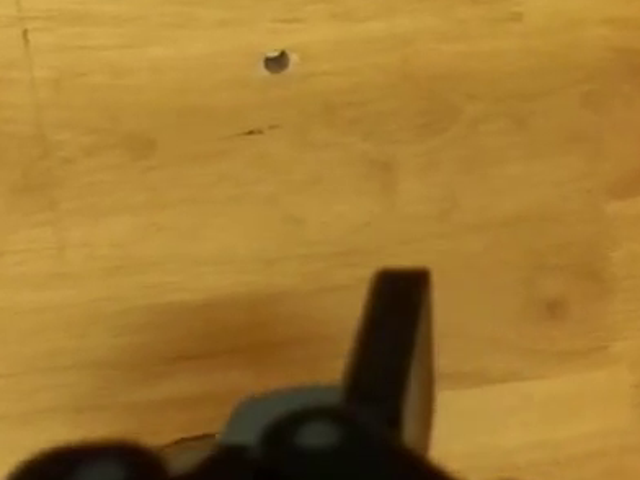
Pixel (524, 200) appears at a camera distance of 45.9 centimetres.
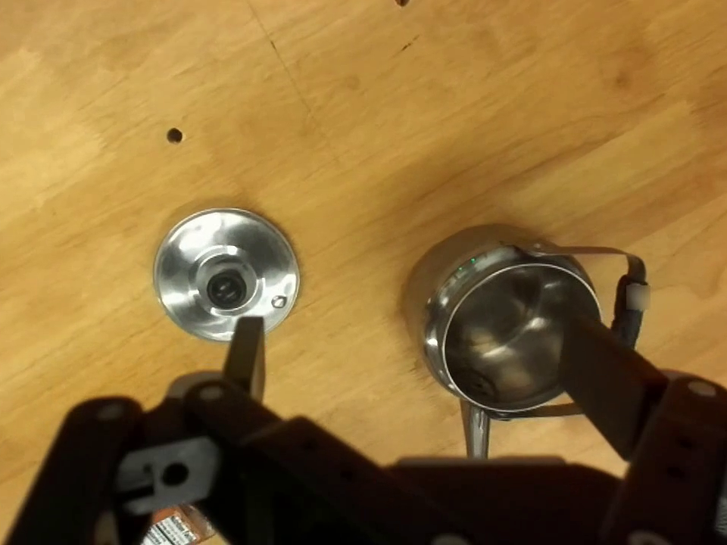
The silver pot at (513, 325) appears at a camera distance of 40.9 centimetres.
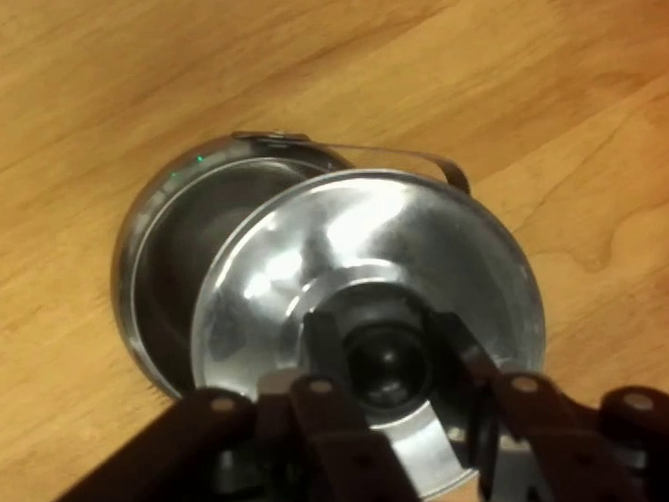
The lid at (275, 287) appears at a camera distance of 18.0 centimetres.
